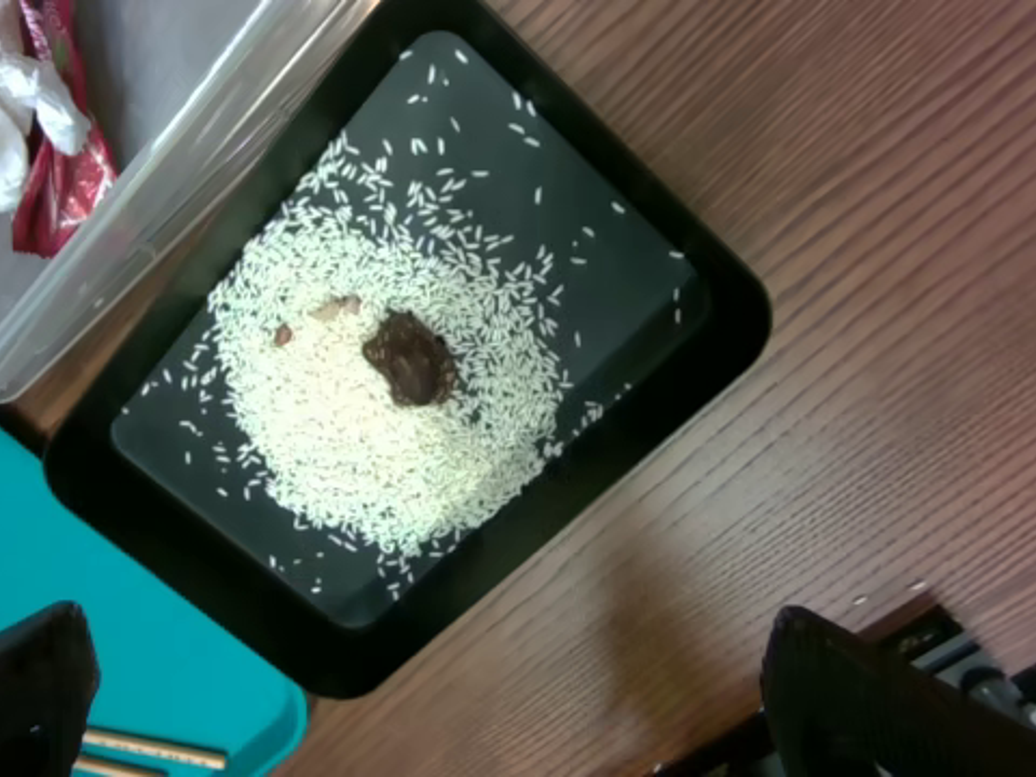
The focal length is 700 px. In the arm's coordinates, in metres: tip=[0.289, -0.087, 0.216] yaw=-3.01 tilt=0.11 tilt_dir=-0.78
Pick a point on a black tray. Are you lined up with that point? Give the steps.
Black tray: pixel (333, 633)
Going straight down, the gripper lands at: (462, 294)
Offset right in the image ≈ -0.062 m
Offset up in the image ≈ -0.181 m
Image right, in the arm's axes = (cos(yaw), sin(yaw)) = (cos(-3.01), sin(-3.01)) = (-0.991, -0.131)
Image up, in the arm's axes = (-sin(yaw), cos(yaw)) = (0.131, -0.991)
Move = offset right * image right + offset up * image up = -0.062 * (-0.991, -0.131) + (-0.181) * (0.131, -0.991) = (0.038, 0.187) m
Goal = tip + move = (0.289, -0.087) + (0.038, 0.187) = (0.327, 0.100) m
Length of the move = sqrt(0.038^2 + 0.187^2) = 0.191 m
Lined up (within 0.02 m)? 0.191 >= 0.02, so no
